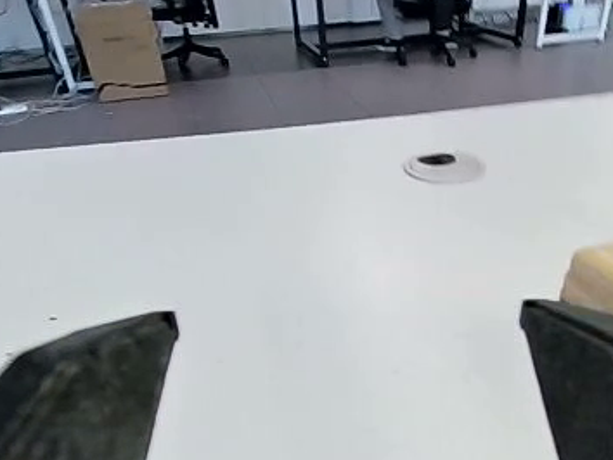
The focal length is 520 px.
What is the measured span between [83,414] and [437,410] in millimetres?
154

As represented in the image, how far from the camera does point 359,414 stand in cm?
19.3

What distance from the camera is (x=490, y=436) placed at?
179 mm

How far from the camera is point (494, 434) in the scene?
18.0cm

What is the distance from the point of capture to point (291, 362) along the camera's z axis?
0.22 m

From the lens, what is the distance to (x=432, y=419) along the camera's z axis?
0.19 metres

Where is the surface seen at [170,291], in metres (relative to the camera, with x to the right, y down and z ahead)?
(-0.073, 0.033, 0.282)

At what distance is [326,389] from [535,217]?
19.8cm

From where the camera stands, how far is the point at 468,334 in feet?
0.76

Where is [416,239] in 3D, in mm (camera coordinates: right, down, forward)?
(67, 6, 316)

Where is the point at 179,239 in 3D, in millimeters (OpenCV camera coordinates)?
(-80, 7, 336)

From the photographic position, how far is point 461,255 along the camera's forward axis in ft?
0.97

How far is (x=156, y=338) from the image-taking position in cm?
9.2

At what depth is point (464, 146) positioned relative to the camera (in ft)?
1.45

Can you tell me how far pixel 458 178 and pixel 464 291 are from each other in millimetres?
146
